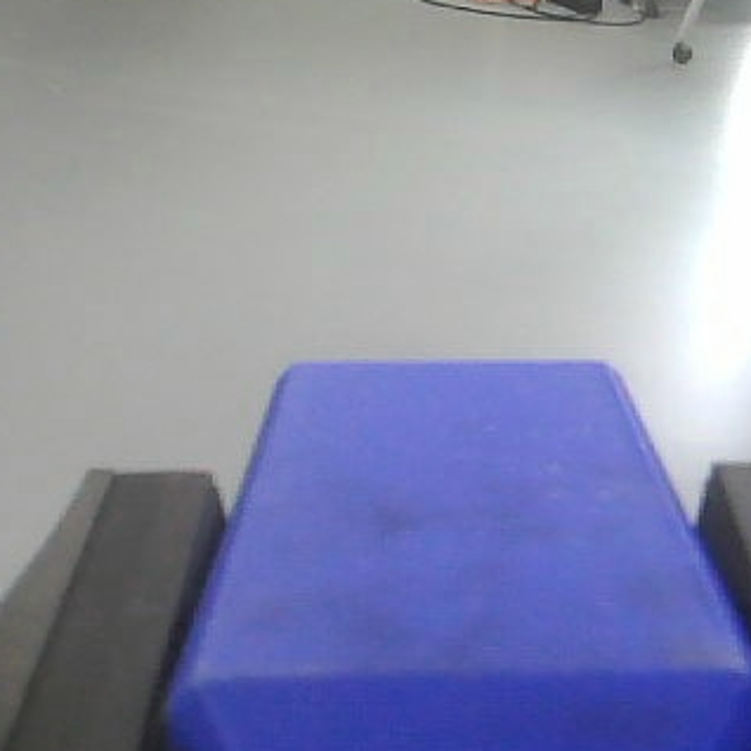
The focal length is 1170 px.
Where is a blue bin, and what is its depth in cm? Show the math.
Location: (466, 627)
Edge pixels: (204, 598), (728, 598)
Span in pixels = 728 − 204 = 524 px
Physical span ≈ 3.8 cm
Distance from the camera = focal length × physical span ÷ span in pixels = 1170 × 3.8 ÷ 524 = 8.5 cm
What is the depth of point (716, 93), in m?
3.180
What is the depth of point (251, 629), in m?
0.083
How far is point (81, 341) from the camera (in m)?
1.847
